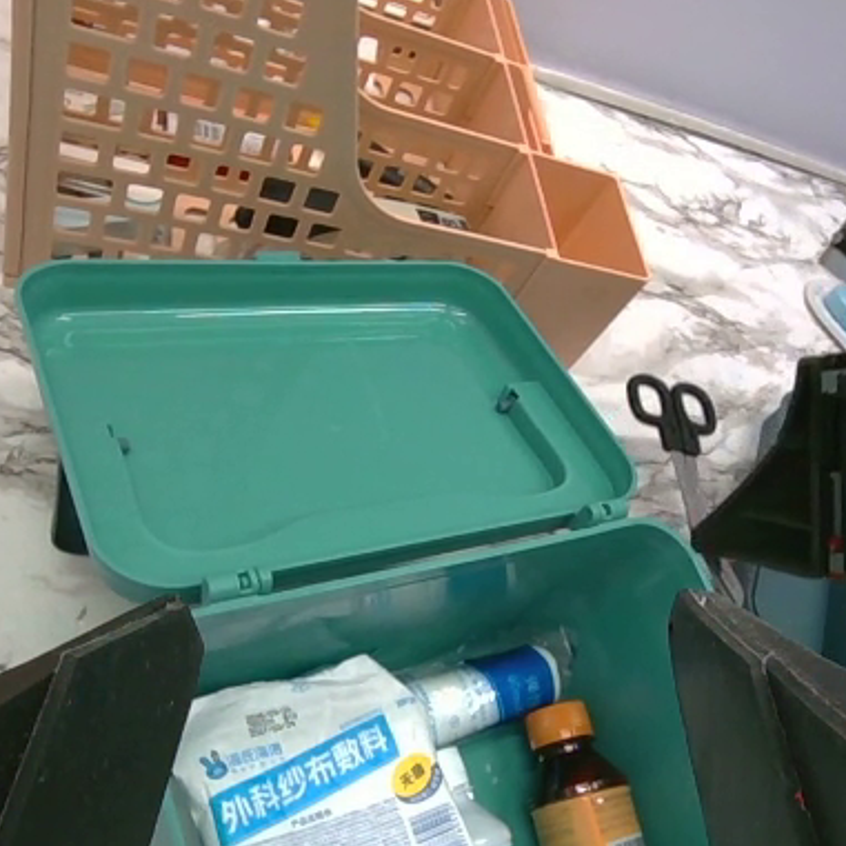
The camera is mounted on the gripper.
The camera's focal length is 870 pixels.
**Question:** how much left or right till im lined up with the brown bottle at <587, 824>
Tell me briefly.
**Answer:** It comes to 54mm right.

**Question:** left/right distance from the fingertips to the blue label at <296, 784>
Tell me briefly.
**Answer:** My estimate is 51mm left.

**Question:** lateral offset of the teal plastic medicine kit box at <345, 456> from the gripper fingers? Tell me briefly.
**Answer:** Roughly 42mm left for the teal plastic medicine kit box at <345, 456>.

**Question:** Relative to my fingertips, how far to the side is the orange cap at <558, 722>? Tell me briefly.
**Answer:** It comes to 45mm right.

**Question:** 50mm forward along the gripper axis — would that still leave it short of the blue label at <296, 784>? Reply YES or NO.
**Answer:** NO

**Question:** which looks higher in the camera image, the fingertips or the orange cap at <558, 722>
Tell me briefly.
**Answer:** In the camera image, the fingertips appear higher than the orange cap at <558, 722>.

